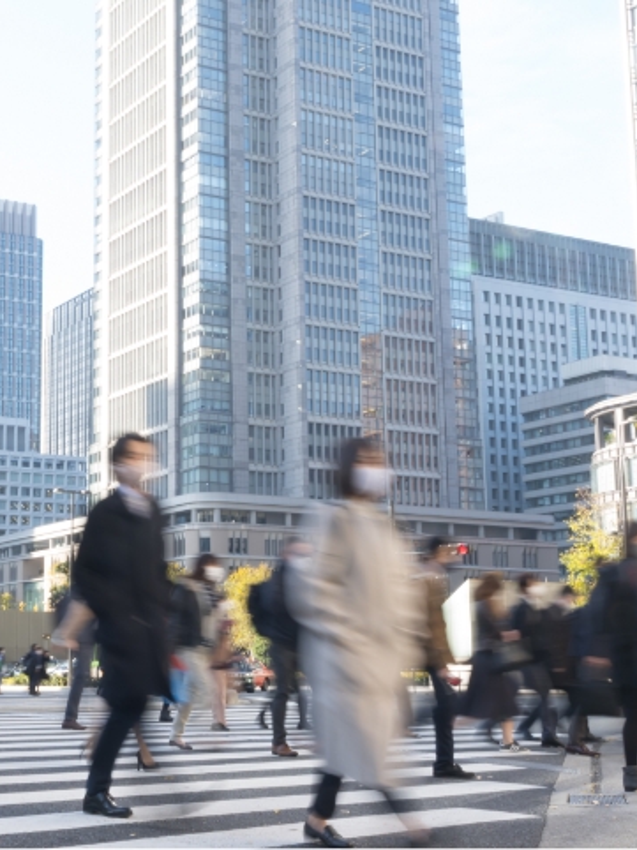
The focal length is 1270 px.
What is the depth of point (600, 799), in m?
7.486
